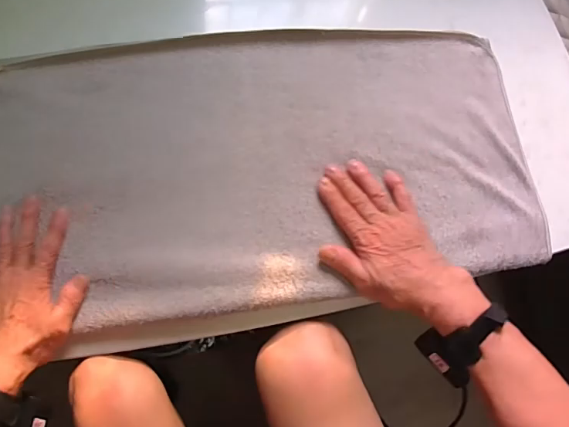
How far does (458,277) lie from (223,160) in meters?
0.260

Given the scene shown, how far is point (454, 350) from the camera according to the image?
1.345ft

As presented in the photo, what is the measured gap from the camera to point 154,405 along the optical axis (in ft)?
1.334

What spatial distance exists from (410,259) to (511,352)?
132mm

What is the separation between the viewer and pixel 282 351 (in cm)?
43.4

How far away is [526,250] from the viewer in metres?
0.491

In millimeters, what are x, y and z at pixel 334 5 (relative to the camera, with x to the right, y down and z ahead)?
(160, -702, 1490)

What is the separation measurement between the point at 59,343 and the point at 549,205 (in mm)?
573

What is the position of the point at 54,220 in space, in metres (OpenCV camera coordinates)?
(-0.231, 0.007, 0.436)

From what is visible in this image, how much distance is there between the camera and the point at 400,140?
51.0 centimetres

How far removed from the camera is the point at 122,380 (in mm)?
399

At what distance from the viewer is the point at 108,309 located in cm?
42.1

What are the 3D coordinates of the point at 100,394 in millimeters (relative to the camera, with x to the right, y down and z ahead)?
(-170, 164, 387)

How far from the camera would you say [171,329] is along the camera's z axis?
0.426 m

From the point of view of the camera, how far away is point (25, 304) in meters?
0.387
